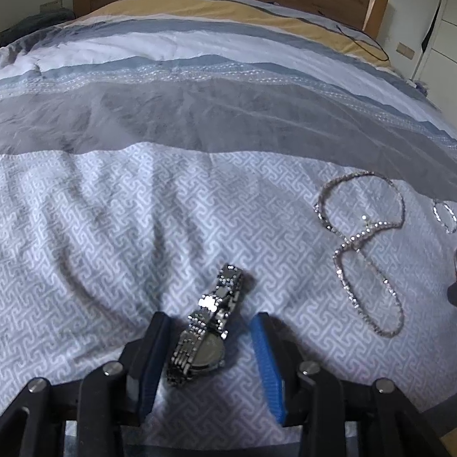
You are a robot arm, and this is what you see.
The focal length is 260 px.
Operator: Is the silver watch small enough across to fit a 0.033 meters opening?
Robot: Yes
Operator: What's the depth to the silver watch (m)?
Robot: ~0.10 meters
